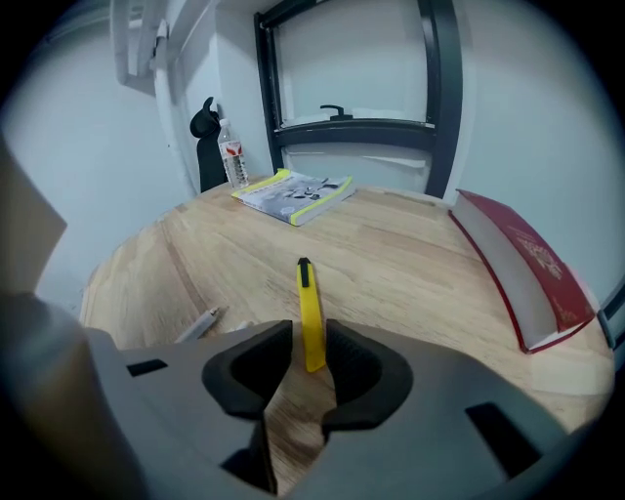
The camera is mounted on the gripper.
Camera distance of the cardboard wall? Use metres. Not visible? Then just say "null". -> null
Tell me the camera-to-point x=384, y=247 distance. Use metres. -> around 0.174 m
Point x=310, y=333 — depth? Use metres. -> around 0.112 m
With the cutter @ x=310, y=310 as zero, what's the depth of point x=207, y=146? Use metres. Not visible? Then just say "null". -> around 0.549 m
